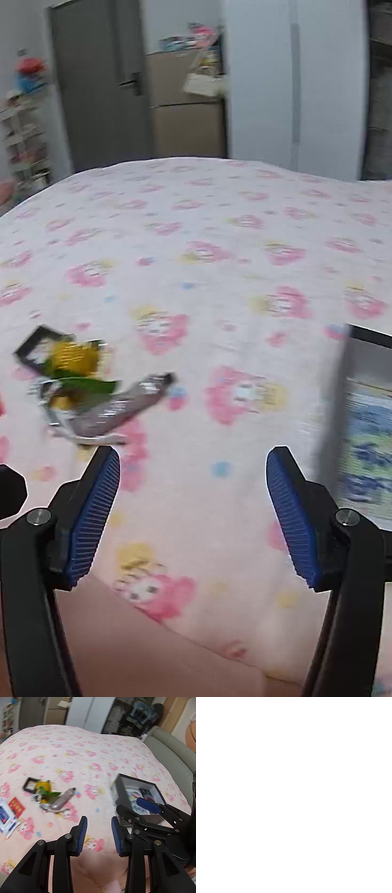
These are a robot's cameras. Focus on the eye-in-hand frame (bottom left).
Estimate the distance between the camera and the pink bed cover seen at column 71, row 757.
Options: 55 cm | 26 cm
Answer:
55 cm
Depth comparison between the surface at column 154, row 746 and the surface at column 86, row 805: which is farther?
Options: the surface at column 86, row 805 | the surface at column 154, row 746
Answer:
the surface at column 154, row 746
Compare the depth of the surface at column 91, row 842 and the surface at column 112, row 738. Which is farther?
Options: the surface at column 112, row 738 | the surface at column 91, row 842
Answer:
the surface at column 112, row 738
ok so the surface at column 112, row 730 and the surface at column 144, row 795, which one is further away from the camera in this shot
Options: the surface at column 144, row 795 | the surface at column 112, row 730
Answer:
the surface at column 112, row 730
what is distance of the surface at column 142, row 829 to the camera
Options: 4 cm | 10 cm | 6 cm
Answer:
10 cm
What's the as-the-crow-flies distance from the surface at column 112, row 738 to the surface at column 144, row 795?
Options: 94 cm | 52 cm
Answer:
94 cm
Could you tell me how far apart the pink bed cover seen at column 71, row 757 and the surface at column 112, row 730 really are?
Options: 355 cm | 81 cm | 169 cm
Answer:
169 cm
